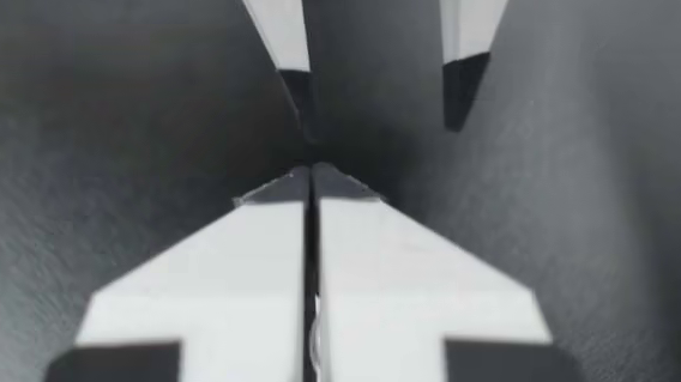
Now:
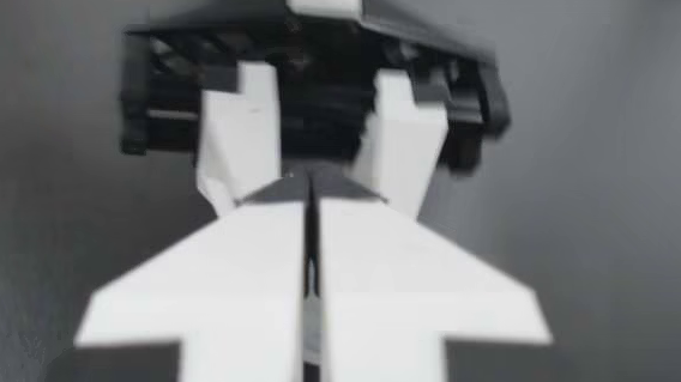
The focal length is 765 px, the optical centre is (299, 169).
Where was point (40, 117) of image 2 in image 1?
[55, 65]
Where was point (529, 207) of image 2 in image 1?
[631, 113]
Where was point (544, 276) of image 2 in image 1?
[657, 196]
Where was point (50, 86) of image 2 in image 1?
[63, 26]
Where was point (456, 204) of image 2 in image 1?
[543, 118]
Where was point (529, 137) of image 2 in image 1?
[624, 25]
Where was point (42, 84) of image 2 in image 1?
[53, 25]
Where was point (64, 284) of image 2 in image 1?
[102, 259]
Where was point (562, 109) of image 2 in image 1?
out of view
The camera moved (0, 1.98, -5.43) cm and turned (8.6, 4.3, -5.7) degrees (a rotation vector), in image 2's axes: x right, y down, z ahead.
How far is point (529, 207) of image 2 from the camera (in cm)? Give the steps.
In image 1: (631, 113)
Lens distortion: small
Without the rotation = (631, 113) rotated by (-8.6, -4.3, 5.7) degrees = (564, 258)
Shift in y = 258 - 207 = 51 px
Pixels from centre = 258 - 169 = 89 px
Depth = (focal length * move down - pixels from centre * move ahead) / shift = (765 * 1.98 - 89 * (-5.43)) / 51 = (1514.7 - (-483.27)) / 51 = 1997.97 / 51 = 39.2 cm
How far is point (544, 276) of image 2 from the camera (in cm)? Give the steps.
In image 1: (657, 196)
Lens distortion: small
Without the rotation = (657, 196) rotated by (-8.6, -4.3, 5.7) degrees = (586, 342)
Shift in y = 342 - 276 = 66 px
Pixels from centre = 342 - 169 = 173 px
Depth = (focal length * move down - pixels from centre * move ahead) / shift = (765 * 1.98 - 173 * (-5.43)) / 66 = (1514.7 - (-939.39)) / 66 = 2454.09 / 66 = 37.2 cm
